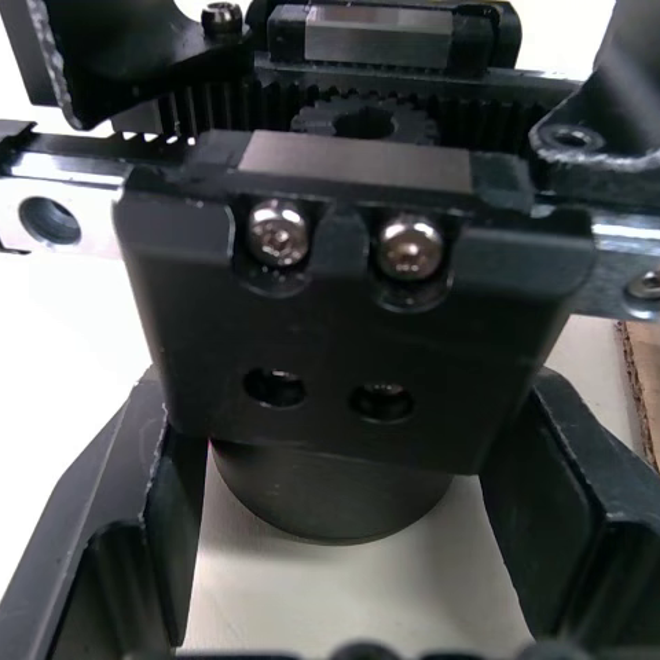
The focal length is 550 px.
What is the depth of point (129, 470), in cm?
6.1
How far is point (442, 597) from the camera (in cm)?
8.3
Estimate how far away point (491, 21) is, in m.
0.067
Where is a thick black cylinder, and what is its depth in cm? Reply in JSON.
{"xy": [315, 495], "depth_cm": 7.5}
